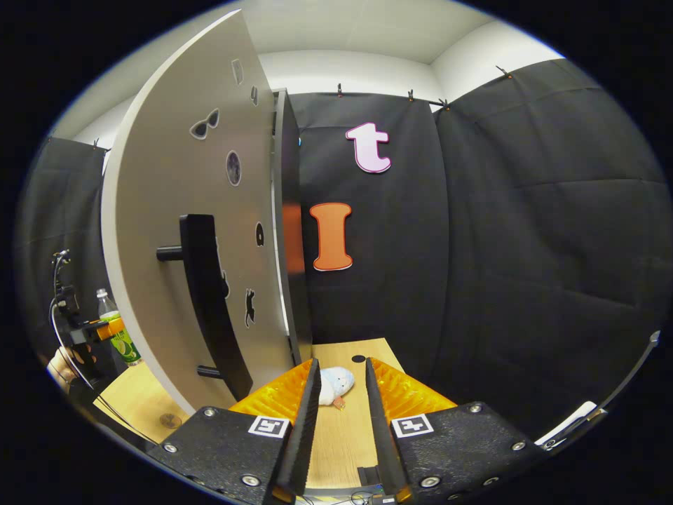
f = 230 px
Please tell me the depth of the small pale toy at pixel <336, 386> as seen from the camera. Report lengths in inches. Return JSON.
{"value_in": 6.9}
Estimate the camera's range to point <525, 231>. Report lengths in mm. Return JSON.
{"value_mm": 177}
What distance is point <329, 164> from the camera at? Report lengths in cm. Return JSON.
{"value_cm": 26.2}
